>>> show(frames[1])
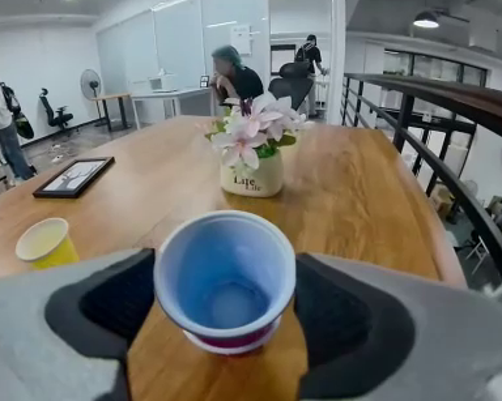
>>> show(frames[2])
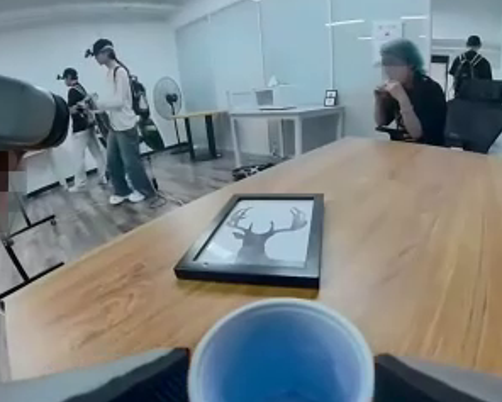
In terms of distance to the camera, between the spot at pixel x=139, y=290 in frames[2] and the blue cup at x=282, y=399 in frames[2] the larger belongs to the spot at pixel x=139, y=290 in frames[2].
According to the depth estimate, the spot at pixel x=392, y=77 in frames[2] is four feet from the camera.
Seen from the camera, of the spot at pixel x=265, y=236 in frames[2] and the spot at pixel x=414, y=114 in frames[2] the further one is the spot at pixel x=414, y=114 in frames[2].
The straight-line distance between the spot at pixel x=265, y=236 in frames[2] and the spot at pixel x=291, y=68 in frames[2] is twelve feet.
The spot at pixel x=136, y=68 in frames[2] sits fourteen feet from the camera.
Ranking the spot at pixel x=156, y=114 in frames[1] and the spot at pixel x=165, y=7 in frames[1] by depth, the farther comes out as the spot at pixel x=156, y=114 in frames[1].
